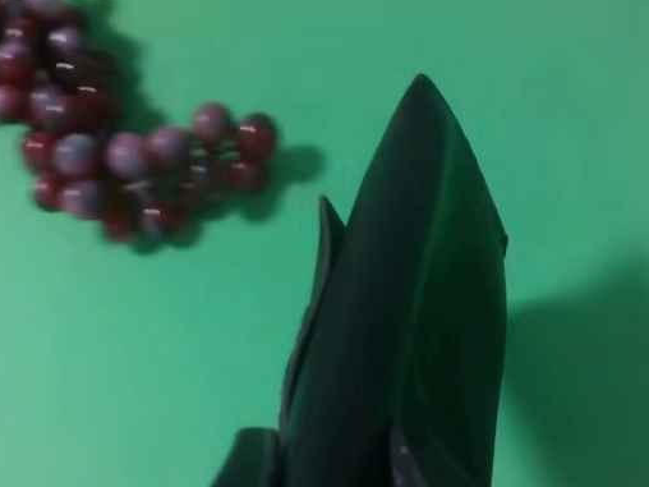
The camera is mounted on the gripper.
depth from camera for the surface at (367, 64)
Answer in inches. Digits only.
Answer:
13.4
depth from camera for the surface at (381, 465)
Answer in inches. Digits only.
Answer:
3.7
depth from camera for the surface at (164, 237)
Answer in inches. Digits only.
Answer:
13.2
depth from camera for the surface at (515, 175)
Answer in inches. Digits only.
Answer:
11.6
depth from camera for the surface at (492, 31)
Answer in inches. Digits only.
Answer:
12.8
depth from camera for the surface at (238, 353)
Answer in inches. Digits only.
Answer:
11.9
